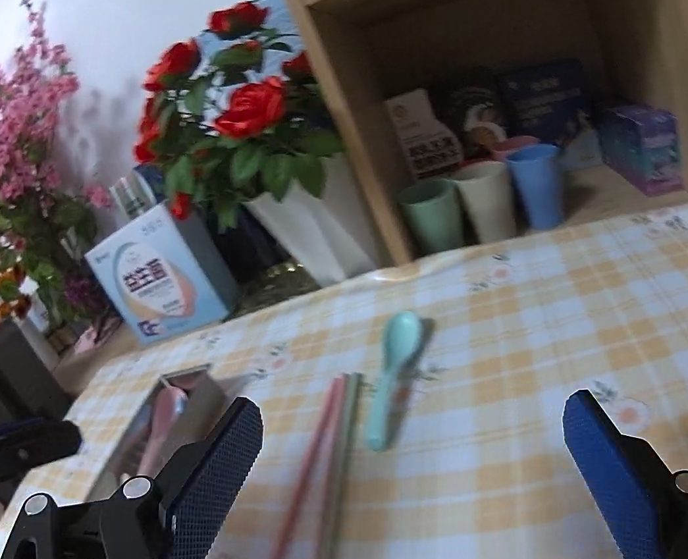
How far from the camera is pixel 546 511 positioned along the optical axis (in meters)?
0.180

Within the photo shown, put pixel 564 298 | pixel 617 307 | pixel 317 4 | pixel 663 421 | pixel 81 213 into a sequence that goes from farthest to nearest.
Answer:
1. pixel 81 213
2. pixel 317 4
3. pixel 564 298
4. pixel 617 307
5. pixel 663 421

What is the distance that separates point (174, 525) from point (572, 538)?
19.8cm

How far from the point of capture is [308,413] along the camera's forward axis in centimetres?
35.2

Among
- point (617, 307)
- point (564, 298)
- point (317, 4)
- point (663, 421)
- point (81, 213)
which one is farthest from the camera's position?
point (81, 213)

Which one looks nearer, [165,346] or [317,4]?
[317,4]

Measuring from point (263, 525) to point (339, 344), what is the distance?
215mm

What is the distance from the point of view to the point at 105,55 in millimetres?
802

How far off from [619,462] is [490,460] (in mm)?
182

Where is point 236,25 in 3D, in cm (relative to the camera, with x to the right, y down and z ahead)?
(-14.4, -31.0, 42.0)

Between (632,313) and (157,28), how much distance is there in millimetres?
1037

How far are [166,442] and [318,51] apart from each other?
0.409 m

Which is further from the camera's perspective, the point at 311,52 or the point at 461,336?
the point at 311,52

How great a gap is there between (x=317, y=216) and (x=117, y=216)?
84.0 centimetres

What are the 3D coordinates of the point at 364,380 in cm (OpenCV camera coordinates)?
(1.7, 9.1, 36.0)

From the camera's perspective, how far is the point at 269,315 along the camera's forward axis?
1.875ft

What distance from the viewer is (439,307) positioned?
1.340 feet

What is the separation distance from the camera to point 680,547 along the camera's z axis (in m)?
0.039

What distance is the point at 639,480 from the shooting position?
0.059 m

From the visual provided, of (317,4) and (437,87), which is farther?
(437,87)

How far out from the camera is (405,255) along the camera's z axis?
1.570ft

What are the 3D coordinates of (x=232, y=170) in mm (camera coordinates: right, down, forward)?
(-123, -118, 422)

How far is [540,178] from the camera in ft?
1.499
